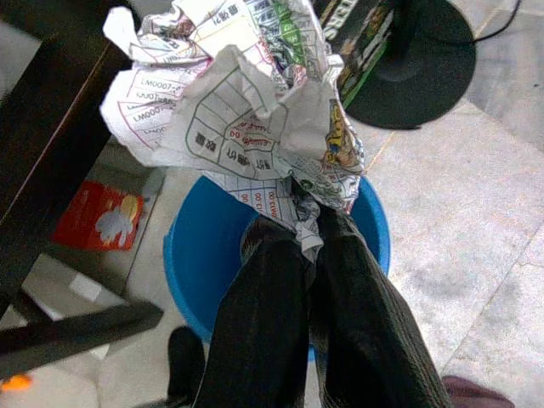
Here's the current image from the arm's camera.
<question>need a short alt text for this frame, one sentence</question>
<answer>A gripper holds crumpled printed paper over an open bin.</answer>
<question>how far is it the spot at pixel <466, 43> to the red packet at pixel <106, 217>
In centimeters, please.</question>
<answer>73.2 centimetres</answer>
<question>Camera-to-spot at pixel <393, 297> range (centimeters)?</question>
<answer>6.3 centimetres</answer>
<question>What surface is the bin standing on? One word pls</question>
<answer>Floor</answer>
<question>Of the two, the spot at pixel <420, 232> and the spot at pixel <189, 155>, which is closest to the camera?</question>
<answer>the spot at pixel <189, 155></answer>
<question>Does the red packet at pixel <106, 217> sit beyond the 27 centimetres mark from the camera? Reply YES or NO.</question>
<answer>YES</answer>
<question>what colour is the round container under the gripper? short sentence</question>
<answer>The container is blue.</answer>
